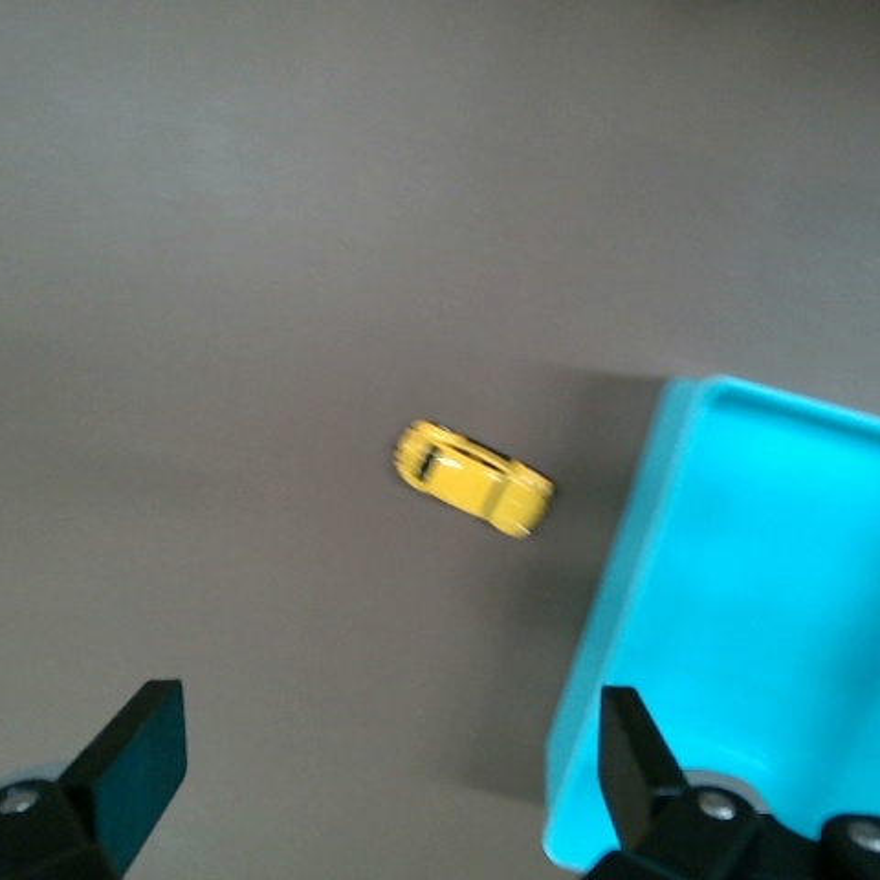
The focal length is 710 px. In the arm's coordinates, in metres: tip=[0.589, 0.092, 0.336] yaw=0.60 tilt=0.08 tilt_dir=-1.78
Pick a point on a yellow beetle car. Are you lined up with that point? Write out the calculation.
Yellow beetle car: pixel (453, 468)
Going straight down, the gripper lands at: (451, 451)
Gap right in the image ≈ 0.002 m
Gap up in the image ≈ -0.011 m
Image right, in the arm's axes = (cos(yaw), sin(yaw)) = (cos(0.60), sin(0.60)) = (0.825, 0.565)
Image up, in the arm's axes = (-sin(yaw), cos(yaw)) = (-0.565, 0.825)
Move = gap right · image right + gap up · image up = 0.002 · (0.825, 0.565) + (-0.011) · (-0.565, 0.825) = (0.008, -0.008) m
Target = tip + move = (0.589, 0.092) + (0.008, -0.008) = (0.597, 0.084) m
Length of the move = √(0.008² + (-0.008)²) = 0.011 m
Lined up (within 0.02 m)? 0.011 < 0.02, so yes
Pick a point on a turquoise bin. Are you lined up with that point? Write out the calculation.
Turquoise bin: pixel (809, 609)
Going straight down, the gripper lands at: (451, 451)
Gap right in the image ≈ 0.256 m
Gap up in the image ≈ -0.123 m
Image right, in the arm's axes = (cos(yaw), sin(yaw)) = (cos(0.60), sin(0.60)) = (0.825, 0.565)
Image up, in the arm's axes = (-sin(yaw), cos(yaw)) = (-0.565, 0.825)
Move = gap right · image right + gap up · image up = 0.256 · (0.825, 0.565) + (-0.123) · (-0.565, 0.825) = (0.281, 0.043) m
Target = tip + move = (0.589, 0.092) + (0.281, 0.043) = (0.870, 0.135) m
Length of the move = √(0.281² + 0.043²) = 0.284 m
Lined up (within 0.02 m)? 0.284 ≥ 0.02, so no
